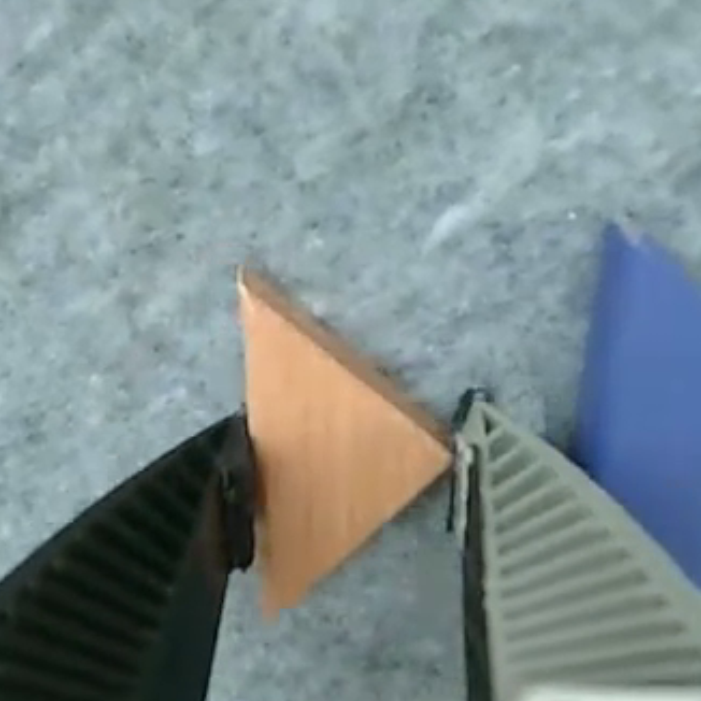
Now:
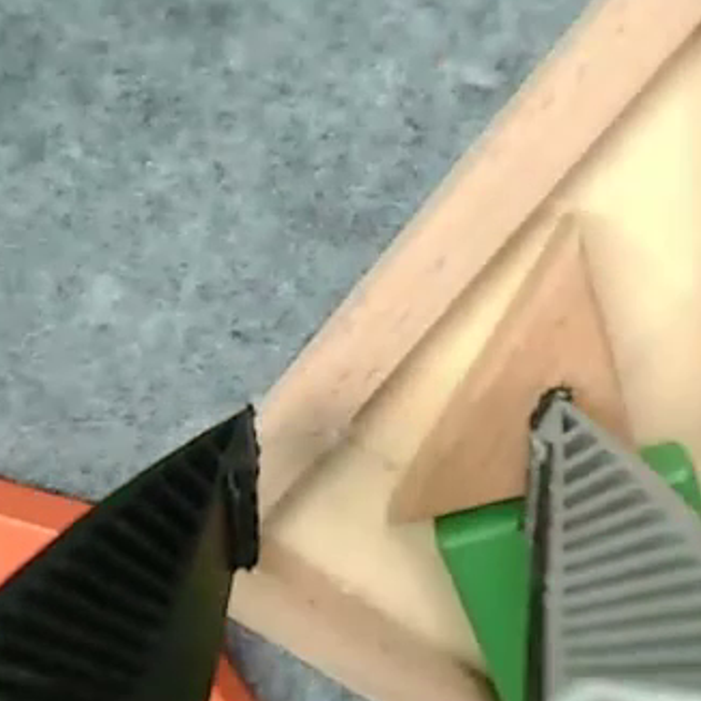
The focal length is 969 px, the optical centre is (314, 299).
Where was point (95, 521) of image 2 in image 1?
on the gripper
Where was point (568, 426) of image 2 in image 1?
on the gripper
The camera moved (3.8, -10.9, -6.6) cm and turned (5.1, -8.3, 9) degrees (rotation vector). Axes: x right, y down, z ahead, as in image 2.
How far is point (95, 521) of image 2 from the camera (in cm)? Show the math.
In image 1: it moves with the camera, so can't triangulate
Depth by eye ≈ 10.4 cm
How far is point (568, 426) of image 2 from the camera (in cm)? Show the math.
In image 1: it moves with the camera, so can't triangulate
Depth by eye ≈ 11.9 cm
